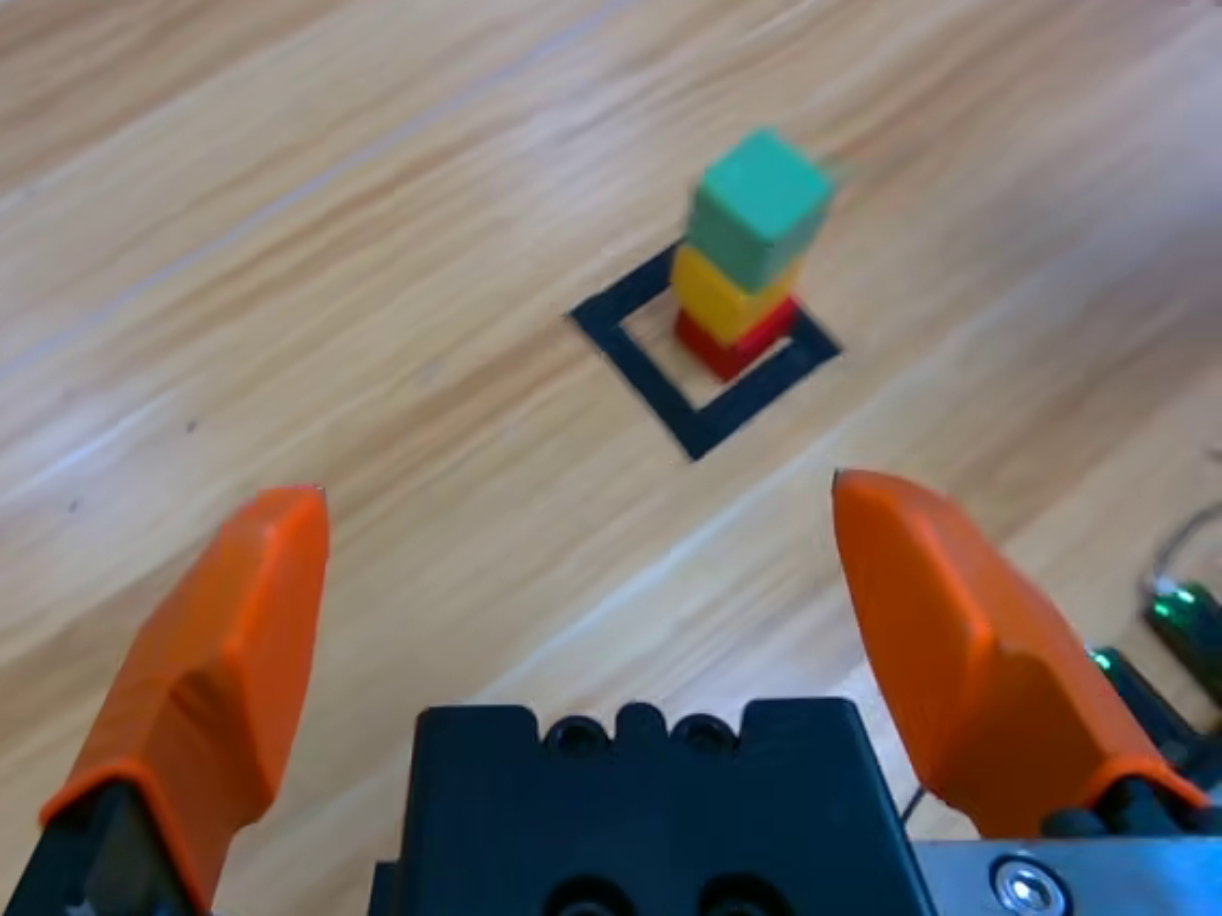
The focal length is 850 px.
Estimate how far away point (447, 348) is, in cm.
44.0
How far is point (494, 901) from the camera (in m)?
0.065
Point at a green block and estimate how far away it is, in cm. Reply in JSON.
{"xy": [759, 205], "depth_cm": 32.4}
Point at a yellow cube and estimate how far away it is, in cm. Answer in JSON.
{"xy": [727, 313], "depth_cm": 37.1}
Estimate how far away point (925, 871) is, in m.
0.071
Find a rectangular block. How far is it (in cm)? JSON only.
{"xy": [727, 358], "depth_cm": 40.4}
